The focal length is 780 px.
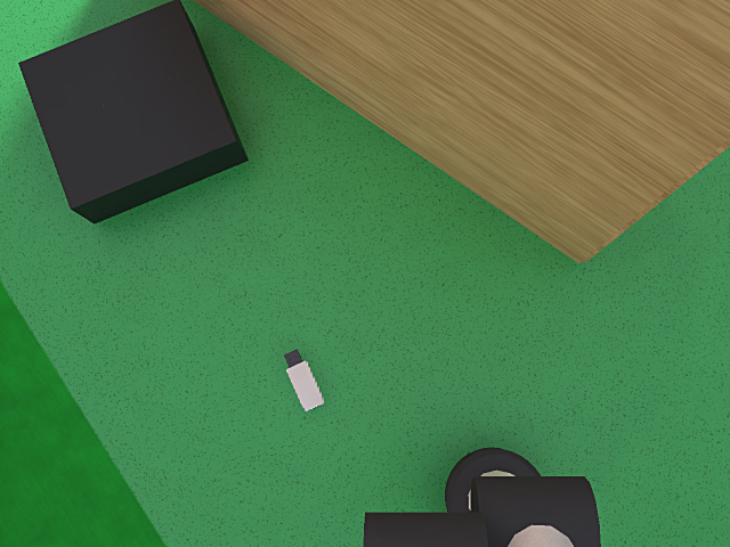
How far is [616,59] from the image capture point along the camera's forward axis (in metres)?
0.361

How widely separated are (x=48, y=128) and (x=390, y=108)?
0.920 ft

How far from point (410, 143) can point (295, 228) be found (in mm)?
122

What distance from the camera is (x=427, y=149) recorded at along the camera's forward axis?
65.2 cm

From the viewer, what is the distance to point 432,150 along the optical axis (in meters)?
0.645

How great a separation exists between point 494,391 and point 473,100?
0.820 feet

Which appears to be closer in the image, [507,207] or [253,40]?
[507,207]

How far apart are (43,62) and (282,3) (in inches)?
8.70

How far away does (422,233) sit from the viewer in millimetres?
665

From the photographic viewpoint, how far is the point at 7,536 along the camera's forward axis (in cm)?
154.7

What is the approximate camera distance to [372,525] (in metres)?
0.407

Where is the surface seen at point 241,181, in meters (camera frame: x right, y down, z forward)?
(-0.108, -0.080, 0.680)

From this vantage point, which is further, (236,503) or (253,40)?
(253,40)

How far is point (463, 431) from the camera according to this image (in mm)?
634

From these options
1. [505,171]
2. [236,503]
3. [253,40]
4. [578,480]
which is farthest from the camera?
[253,40]

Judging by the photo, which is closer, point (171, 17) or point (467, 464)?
point (467, 464)

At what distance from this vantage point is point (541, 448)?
0.629m

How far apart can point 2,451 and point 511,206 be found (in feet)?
4.369

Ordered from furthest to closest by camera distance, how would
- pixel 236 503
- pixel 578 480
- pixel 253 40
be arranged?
pixel 253 40 → pixel 236 503 → pixel 578 480

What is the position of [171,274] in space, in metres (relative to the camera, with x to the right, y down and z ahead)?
(-0.165, 0.000, 0.667)

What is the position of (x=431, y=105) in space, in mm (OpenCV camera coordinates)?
(48, -120, 559)

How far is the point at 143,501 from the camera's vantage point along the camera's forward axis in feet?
2.082

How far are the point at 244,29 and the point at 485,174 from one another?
0.833 ft
